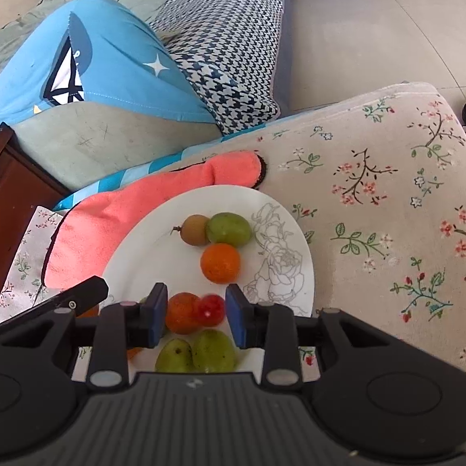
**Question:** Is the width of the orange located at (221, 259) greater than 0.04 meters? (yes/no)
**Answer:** No

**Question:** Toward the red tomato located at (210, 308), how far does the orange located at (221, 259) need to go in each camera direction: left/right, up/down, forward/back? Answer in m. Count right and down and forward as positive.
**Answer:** -0.008, +0.031, -0.015

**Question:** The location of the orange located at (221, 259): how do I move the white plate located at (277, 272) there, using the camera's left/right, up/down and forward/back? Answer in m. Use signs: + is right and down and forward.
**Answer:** -0.038, -0.008, +0.010

